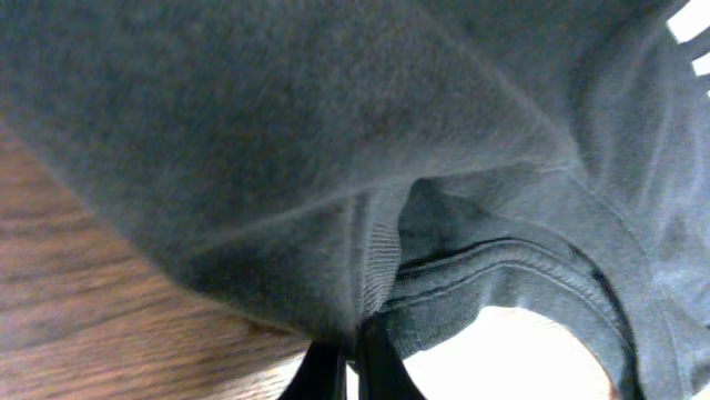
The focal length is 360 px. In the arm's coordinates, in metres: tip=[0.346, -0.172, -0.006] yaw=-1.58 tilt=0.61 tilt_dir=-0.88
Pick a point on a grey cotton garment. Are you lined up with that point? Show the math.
Grey cotton garment: pixel (474, 201)
Going straight down, the gripper lands at: (335, 314)
Gap right in the picture ~ 0.053 m
Gap up in the picture ~ 0.031 m
Picture right, in the arm's axes = (cos(yaw), sin(yaw)) = (cos(-1.58), sin(-1.58)) = (-0.009, -1.000)
Picture up, in the arm's axes = (-sin(yaw), cos(yaw)) = (1.000, -0.009)
Move = gap right * picture right + gap up * picture up = 0.053 * (-0.009, -1.000) + 0.031 * (1.000, -0.009) = (0.031, -0.053) m
Goal = tip + move = (0.346, -0.172) + (0.031, -0.053) = (0.377, -0.225) m
Length of the move = sqrt(0.031**2 + (-0.053)**2) = 0.061 m
Lined up (within 0.02 m)? 0.061 >= 0.02, so no
